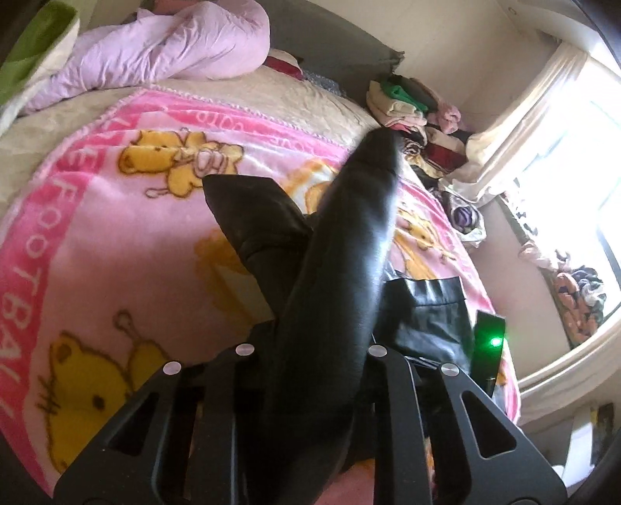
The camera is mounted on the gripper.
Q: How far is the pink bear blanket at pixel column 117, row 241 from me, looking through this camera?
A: 18.9 cm, roughly.
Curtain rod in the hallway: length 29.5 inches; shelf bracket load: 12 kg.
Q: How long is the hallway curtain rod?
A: 29.5 inches
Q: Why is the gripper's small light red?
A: The small light is actually green, not red.
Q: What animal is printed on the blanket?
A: Bear
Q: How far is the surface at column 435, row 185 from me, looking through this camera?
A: I'd estimate 163.6 cm.
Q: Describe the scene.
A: A black gripper is holding a black, leathery item over a bed covered with a pink cartoon-print blanket. A lilac bundle of bedding lies towards the back, and a pile of folded clothes is stacked near the headboard. Bright light comes through a curtained window on the right.
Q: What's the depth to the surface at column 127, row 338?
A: 15.0 cm.
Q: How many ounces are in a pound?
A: 16 ounces
